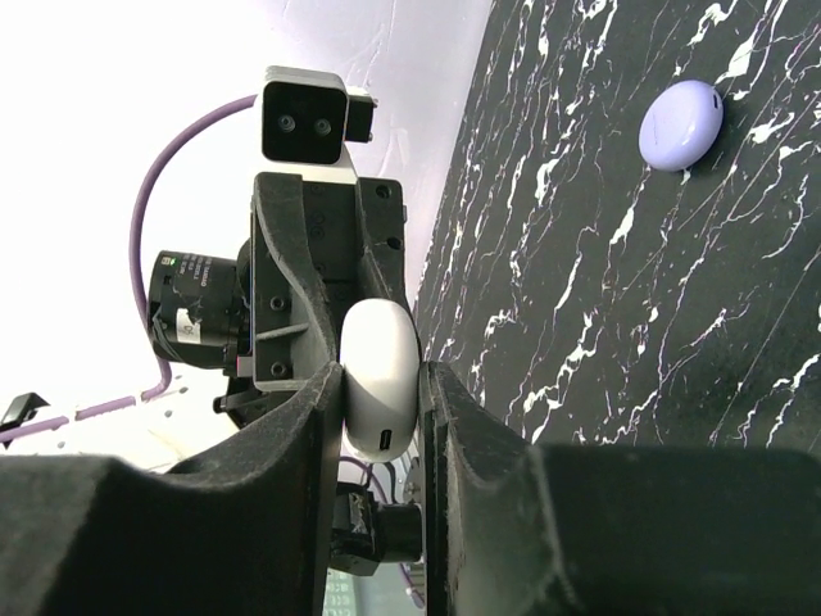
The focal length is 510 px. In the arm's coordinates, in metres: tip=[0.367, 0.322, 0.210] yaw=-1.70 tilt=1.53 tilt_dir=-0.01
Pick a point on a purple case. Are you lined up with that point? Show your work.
Purple case: at (680, 125)
Going straight down, the gripper lands: right of the image
Gap right in the image ~ 0.014 m, after correcting for the viewing angle (in raw pixels, the point is left of the landing spot)
Gap up in the image ~ 0.166 m
Image right, in the arm's axes = (cos(yaw), sin(yaw)) = (cos(-1.70), sin(-1.70)) = (-0.129, -0.992)
Image up, in the arm's axes = (-sin(yaw), cos(yaw)) = (0.992, -0.129)
Move = gap right * image right + gap up * image up = 0.014 * (-0.129, -0.992) + 0.166 * (0.992, -0.129) = (0.163, -0.035) m
Goal = tip + move = (0.367, 0.322) + (0.163, -0.035) = (0.530, 0.287) m
Distance to move = sqrt(0.163**2 + (-0.035)**2) = 0.167 m
Lined up (within 0.02 m)? 0.167 >= 0.02, so no
